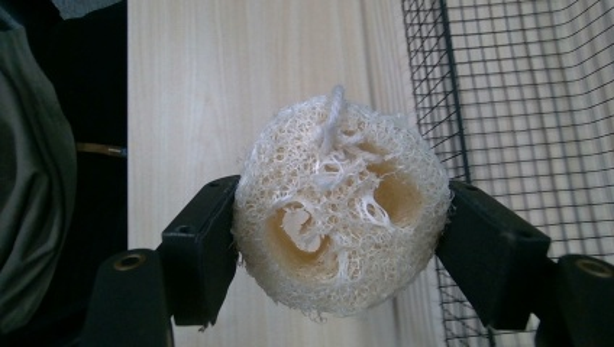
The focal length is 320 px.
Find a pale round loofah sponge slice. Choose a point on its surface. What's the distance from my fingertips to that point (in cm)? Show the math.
Where the fingertips would meet: pixel (331, 191), depth ≈ 11.2 cm
Pale round loofah sponge slice: pixel (342, 203), depth ≈ 7.2 cm
Ahead = object depth − fingertip depth = 7.2 − 11.2 = -4.0 cm
Right of the fingertips ≈ -0.1 cm
Down from the fingertips ≈ 0.0 cm
Straight-line distance = √(ahead² + right² + down²) = √((-4.0)² + (-0.1)² + 0.0²) = 4.0 cm
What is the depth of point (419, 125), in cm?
26.3
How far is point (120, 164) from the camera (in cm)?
37.4
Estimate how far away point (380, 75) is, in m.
0.270
